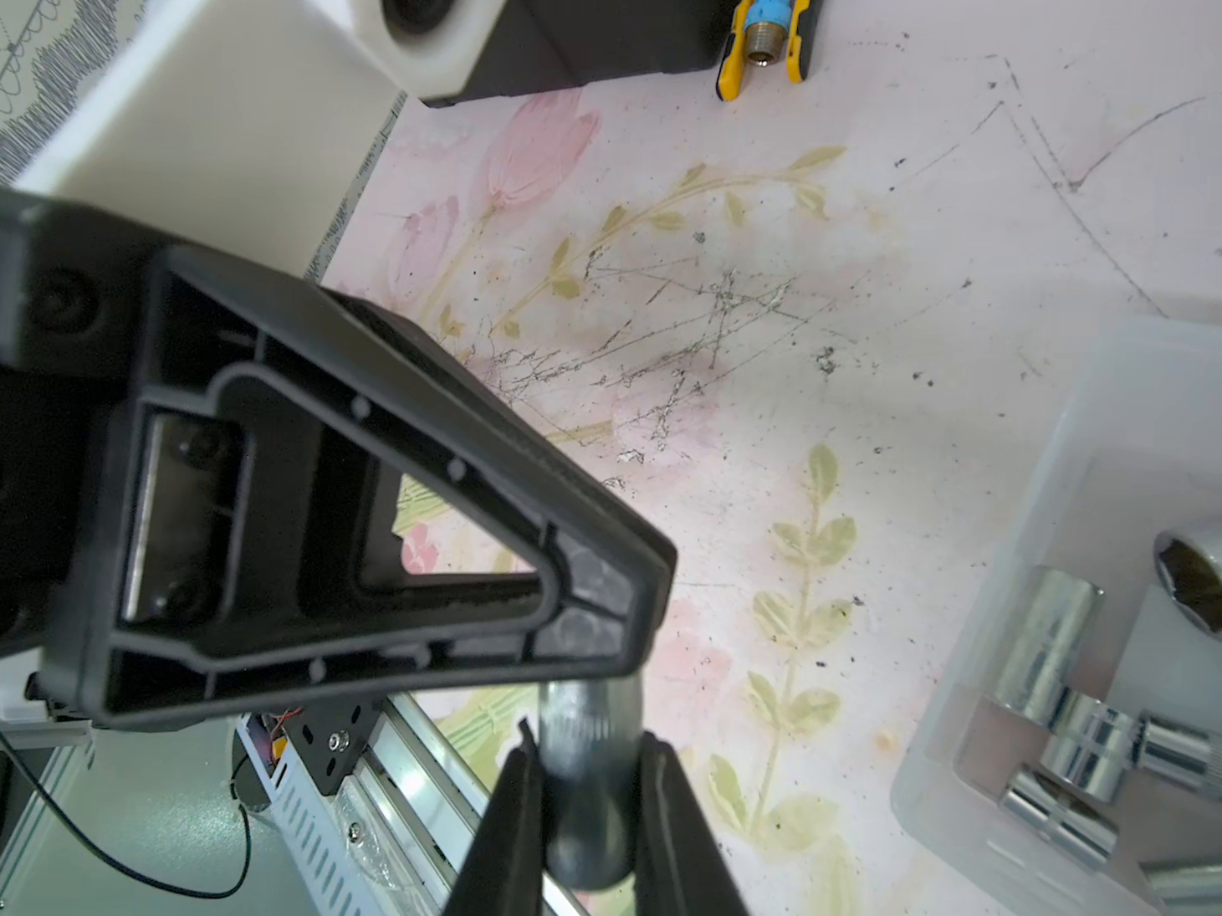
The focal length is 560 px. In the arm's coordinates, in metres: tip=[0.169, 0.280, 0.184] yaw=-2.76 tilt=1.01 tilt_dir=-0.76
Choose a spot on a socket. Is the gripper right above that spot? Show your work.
Socket: at (588, 788)
Where the gripper would land: (586, 773)
Offset right in the image ≈ 0.007 m
Offset up in the image ≈ -0.001 m
Image right, in the arm's axes = (cos(yaw), sin(yaw)) = (cos(-2.76), sin(-2.76)) = (-0.928, -0.372)
Image up, in the arm's axes = (-sin(yaw), cos(yaw)) = (0.372, -0.928)
Move = offset right × image right + offset up × image up = 0.007 × (-0.928, -0.372) + (-0.001) × (0.372, -0.928) = (-0.007, -0.002) m
Goal = tip + move = (0.169, 0.280) + (-0.007, -0.002) = (0.162, 0.278) m
Length of the move = √((-0.007)² + (-0.002)²) = 0.007 m
Lined up (within 0.02 m)? 0.007 < 0.02, so yes
